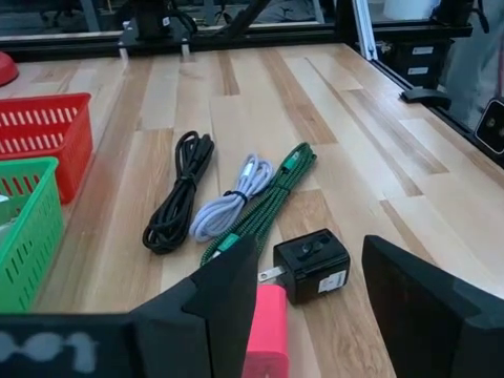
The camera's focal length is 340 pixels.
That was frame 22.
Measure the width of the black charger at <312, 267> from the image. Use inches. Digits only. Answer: 1.8
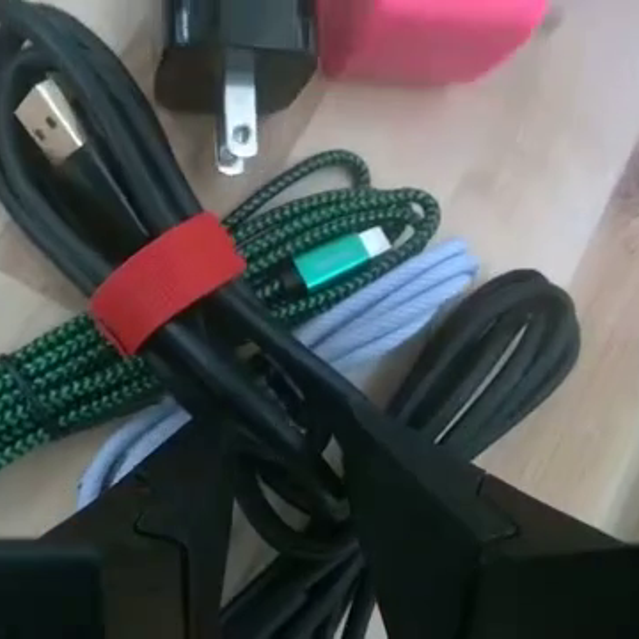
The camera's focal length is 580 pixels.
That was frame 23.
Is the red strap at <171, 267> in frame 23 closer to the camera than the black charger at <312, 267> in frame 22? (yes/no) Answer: Yes.
